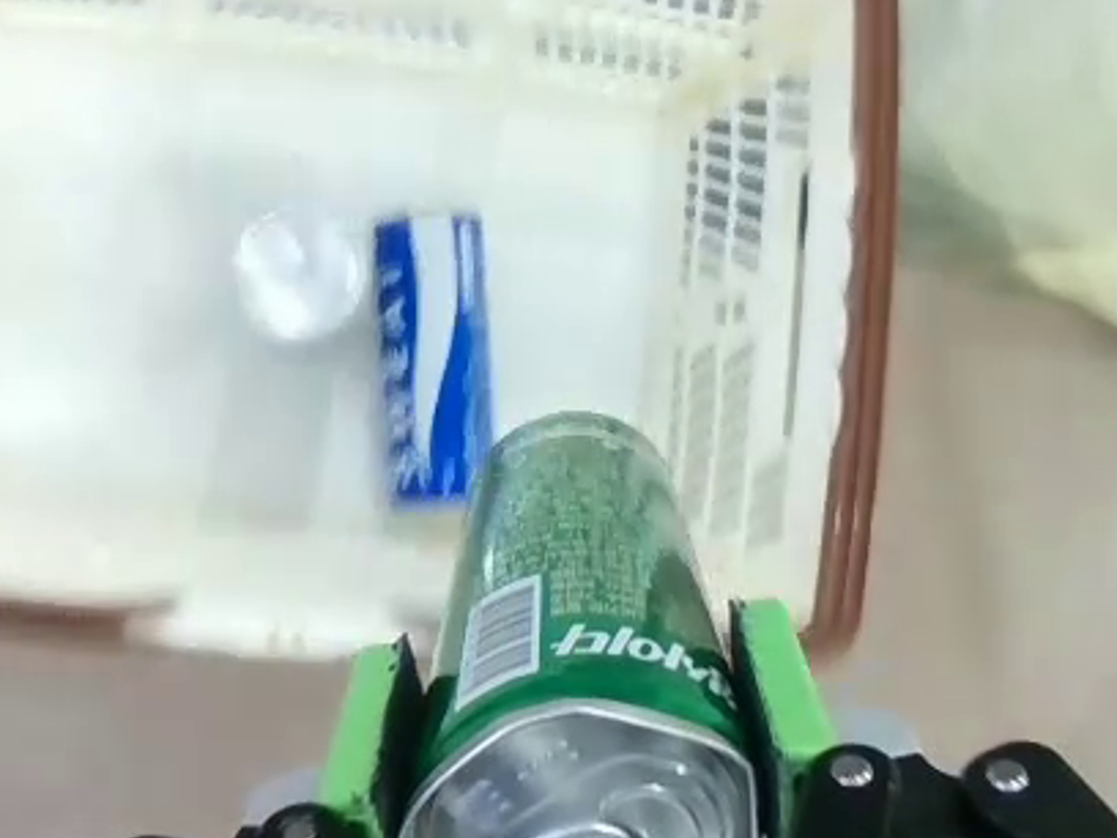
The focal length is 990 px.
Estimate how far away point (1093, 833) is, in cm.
8.9
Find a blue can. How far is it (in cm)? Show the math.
Pixel: (428, 267)
Edge pixels: (425, 214), (442, 502)
Size in the image = √((442 − 425)² + (502 − 214)²) = 289 px
Actual size ≈ 13.4 cm
Distance = focal length × actual size ÷ size in the image = 990 × 13.4 ÷ 289 = 45.9 cm
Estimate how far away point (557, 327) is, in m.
0.51
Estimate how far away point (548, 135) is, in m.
0.51
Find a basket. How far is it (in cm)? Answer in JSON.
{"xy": [69, 42], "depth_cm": 42.6}
